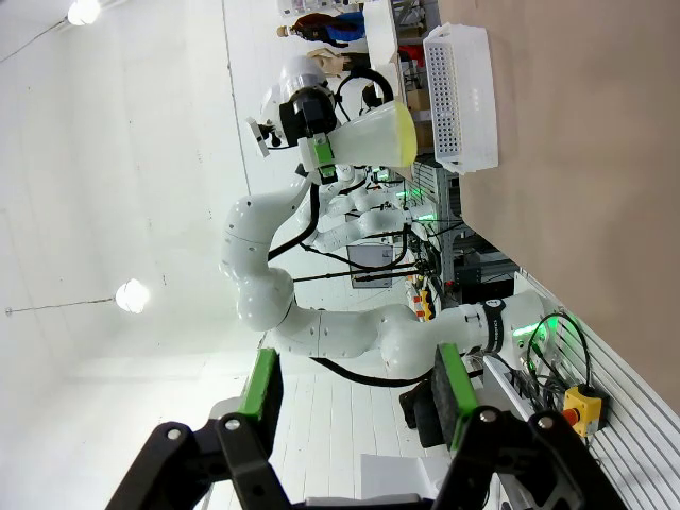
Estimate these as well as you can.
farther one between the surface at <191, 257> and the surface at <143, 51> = The surface at <191, 257>.
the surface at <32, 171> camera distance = 347 cm.
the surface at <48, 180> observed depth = 373 cm.
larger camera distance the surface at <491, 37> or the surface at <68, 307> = The surface at <68, 307>.
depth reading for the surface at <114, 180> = 422 cm.
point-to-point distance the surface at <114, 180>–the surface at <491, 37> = 487 cm.
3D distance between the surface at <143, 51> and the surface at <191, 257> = 272 cm.
